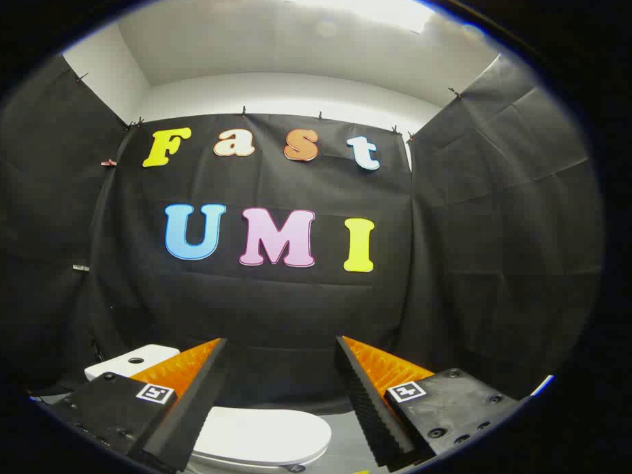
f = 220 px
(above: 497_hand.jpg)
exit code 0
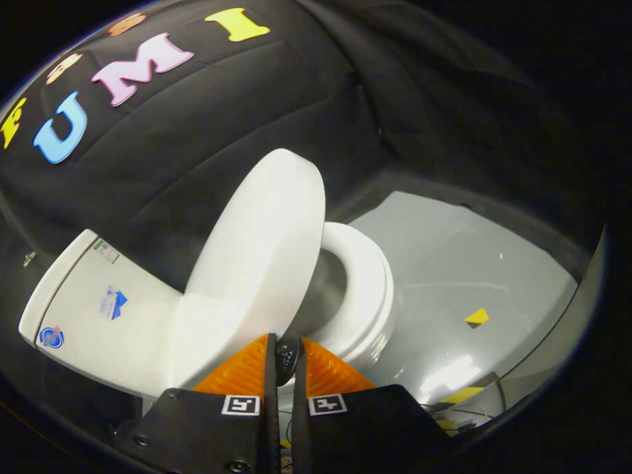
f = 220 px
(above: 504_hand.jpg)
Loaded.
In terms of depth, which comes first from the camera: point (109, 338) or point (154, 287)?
Point (109, 338), it seems.
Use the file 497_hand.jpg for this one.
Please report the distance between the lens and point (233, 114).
The camera is 52.9 inches from point (233, 114).
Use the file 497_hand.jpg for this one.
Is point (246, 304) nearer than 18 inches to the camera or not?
No
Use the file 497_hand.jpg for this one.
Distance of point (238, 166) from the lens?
It's about 46.2 inches away.
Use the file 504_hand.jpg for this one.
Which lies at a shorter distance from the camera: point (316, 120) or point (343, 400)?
I'd say point (343, 400).
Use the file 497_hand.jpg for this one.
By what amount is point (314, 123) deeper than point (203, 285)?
19.7 inches behind.
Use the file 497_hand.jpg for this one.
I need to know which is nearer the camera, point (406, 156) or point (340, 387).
Going with point (340, 387).
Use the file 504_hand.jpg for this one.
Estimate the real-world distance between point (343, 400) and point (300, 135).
I'd say 31.2 inches.
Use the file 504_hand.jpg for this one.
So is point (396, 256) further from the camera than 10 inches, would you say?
Yes
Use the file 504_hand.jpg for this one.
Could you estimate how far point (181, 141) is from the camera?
Its depth is about 22.7 inches.
